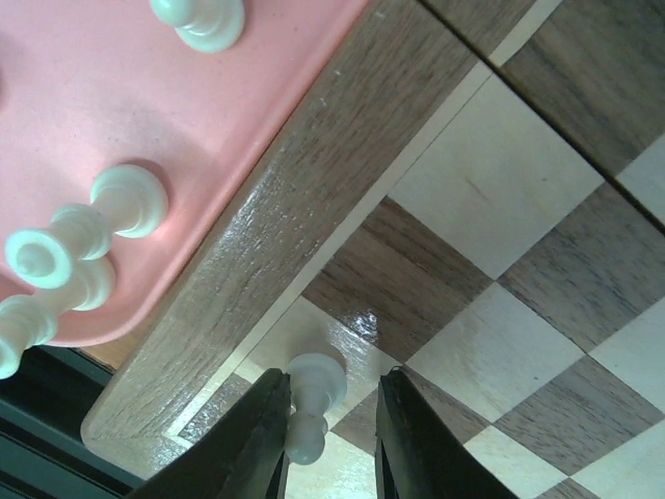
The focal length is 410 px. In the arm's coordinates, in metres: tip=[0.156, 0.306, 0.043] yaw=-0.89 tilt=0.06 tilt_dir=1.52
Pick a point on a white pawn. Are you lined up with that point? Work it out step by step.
White pawn: at (314, 395)
Going straight down, the gripper lands at: (337, 393)
Gap right in the picture ≈ -0.005 m
Gap up in the picture ≈ 0.003 m
Picture right, in the arm's axes = (cos(yaw), sin(yaw)) = (cos(-0.89), sin(-0.89)) = (0.629, -0.777)
Picture up, in the arm's axes = (-sin(yaw), cos(yaw)) = (0.777, 0.629)
Move = gap right · picture right + gap up · picture up = -0.005 · (0.629, -0.777) + 0.003 · (0.777, 0.629) = (-0.001, 0.006) m
Goal = tip + move = (0.156, 0.306) + (-0.001, 0.006) = (0.155, 0.312) m
Length of the move = √((-0.001)² + 0.006²) = 0.006 m
Lined up (within 0.02 m)? 0.006 < 0.02, so yes
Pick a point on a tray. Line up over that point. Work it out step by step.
Tray: at (156, 94)
Going straight down, the gripper lands at: (337, 393)
Gap right in the picture ≈ -0.045 m
Gap up in the picture ≈ 0.065 m
Picture right, in the arm's axes = (cos(yaw), sin(yaw)) = (cos(-0.89), sin(-0.89)) = (0.629, -0.777)
Picture up, in the arm's axes = (-sin(yaw), cos(yaw)) = (0.777, 0.629)
Move = gap right · picture right + gap up · picture up = -0.045 · (0.629, -0.777) + 0.065 · (0.777, 0.629) = (0.022, 0.076) m
Goal = tip + move = (0.156, 0.306) + (0.022, 0.076) = (0.178, 0.382) m
Length of the move = √(0.022² + 0.076²) = 0.079 m
Lined up before moving (within 0.02 m)? 0.079 ≥ 0.02, so no
